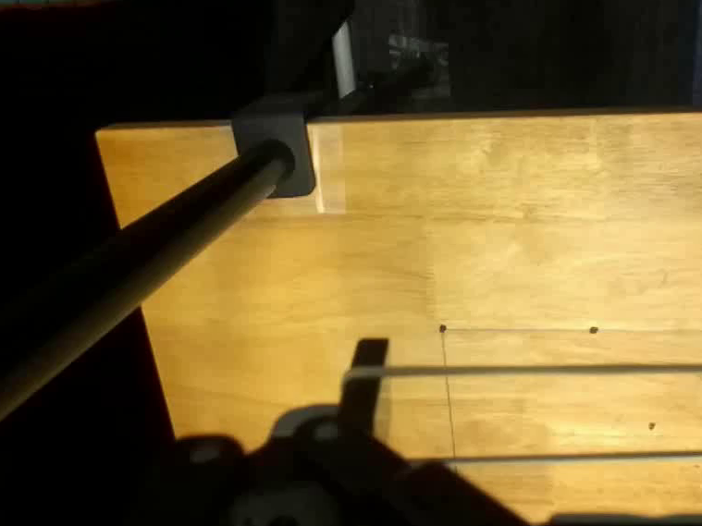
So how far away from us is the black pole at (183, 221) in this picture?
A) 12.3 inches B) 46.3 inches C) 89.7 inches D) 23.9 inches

A

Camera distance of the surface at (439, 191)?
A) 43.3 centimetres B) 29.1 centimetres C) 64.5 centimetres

A

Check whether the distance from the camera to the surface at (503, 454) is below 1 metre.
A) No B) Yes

B

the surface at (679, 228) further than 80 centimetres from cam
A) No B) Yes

A

